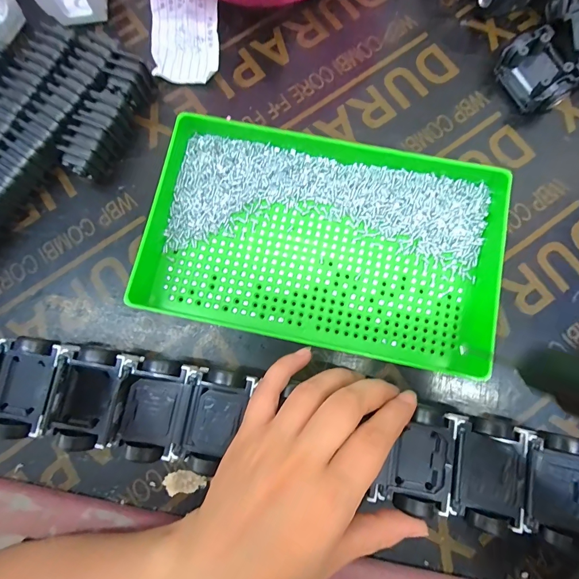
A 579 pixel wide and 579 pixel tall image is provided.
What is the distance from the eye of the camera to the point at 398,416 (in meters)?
0.19

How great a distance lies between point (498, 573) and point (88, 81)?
47.1 centimetres

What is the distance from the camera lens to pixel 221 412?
0.20 meters

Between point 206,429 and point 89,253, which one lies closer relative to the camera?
point 206,429

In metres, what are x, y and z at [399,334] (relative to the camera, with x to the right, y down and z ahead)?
(0.081, 0.033, 0.243)

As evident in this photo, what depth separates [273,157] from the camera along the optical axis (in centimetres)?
25.8

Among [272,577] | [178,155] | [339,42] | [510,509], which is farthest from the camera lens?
[339,42]

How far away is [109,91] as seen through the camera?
26.9 cm

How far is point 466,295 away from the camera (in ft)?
0.81

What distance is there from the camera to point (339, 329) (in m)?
0.24

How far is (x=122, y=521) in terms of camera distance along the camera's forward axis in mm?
226

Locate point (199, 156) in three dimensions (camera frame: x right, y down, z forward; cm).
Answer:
(-7.0, -10.3, 25.8)

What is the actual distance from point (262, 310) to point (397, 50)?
0.858 feet

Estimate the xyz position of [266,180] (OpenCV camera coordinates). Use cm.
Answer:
(-1.8, -8.6, 26.0)

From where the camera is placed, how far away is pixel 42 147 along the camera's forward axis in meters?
0.26

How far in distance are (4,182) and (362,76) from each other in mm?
303

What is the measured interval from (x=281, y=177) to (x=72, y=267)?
0.599ft

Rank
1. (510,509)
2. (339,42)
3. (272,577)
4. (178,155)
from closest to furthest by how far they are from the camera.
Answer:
(272,577) < (510,509) < (178,155) < (339,42)

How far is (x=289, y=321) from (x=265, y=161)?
125 millimetres

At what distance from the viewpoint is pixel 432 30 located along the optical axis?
0.981 ft

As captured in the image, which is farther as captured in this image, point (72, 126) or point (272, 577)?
point (72, 126)

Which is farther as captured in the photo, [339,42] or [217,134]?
[339,42]

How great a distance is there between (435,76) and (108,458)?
1.336 ft
